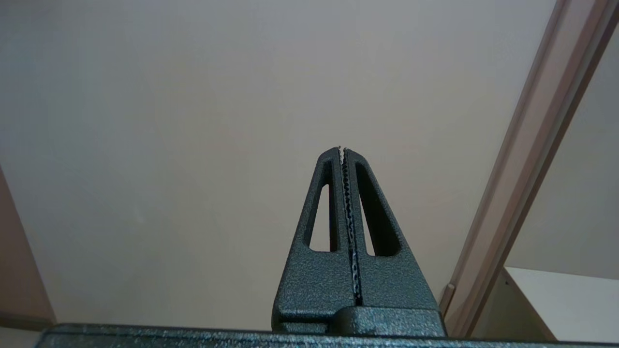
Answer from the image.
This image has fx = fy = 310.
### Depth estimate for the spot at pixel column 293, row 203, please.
589 millimeters

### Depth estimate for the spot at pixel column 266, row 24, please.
461 millimeters

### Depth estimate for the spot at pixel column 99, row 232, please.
641 millimeters

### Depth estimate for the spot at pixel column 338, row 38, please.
464 millimeters

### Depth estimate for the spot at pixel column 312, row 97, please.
504 millimeters

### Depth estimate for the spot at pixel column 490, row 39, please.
454 millimeters

